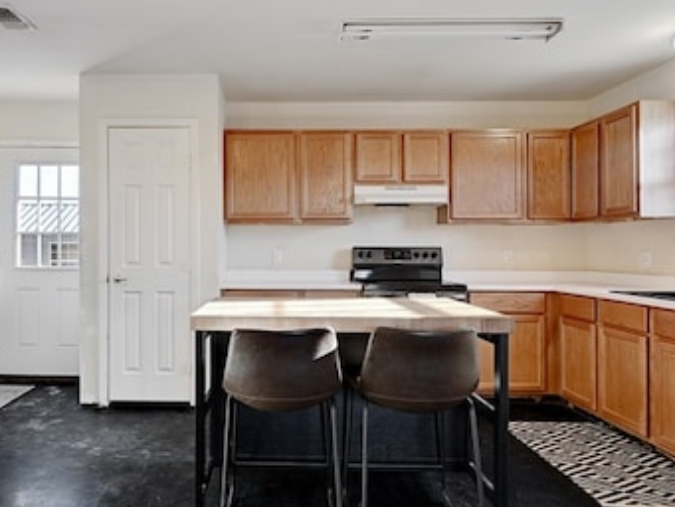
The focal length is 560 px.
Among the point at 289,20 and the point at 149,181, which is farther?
the point at 149,181

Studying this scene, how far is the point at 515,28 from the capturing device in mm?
3322

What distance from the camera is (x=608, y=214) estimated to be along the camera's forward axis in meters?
4.27

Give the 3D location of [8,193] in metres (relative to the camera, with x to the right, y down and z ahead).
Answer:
(-2.83, -0.52, 4.42)

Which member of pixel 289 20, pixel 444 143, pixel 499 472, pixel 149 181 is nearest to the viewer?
pixel 499 472

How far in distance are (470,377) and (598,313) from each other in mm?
2113

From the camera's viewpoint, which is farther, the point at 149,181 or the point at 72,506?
the point at 149,181

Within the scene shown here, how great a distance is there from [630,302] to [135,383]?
3272mm

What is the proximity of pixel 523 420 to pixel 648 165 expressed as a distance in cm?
187

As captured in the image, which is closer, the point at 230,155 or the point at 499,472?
the point at 499,472

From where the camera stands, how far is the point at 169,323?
3.95m

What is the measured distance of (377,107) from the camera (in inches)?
193

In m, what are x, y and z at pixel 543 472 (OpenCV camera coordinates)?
(1.04, 1.14, 3.11)

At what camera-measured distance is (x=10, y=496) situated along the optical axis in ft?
8.12

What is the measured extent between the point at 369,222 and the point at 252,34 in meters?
2.07

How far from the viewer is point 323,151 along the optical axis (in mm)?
4510

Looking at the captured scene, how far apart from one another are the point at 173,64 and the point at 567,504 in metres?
3.40

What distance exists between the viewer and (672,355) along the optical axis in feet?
10.6

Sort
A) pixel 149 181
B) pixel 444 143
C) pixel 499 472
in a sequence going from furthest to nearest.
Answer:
pixel 444 143 > pixel 149 181 > pixel 499 472

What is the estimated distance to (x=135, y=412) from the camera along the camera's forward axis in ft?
12.5

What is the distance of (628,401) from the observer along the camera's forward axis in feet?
11.9

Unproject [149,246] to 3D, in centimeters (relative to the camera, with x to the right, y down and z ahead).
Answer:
(-139, -5, 392)

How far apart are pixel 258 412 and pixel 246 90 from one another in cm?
275
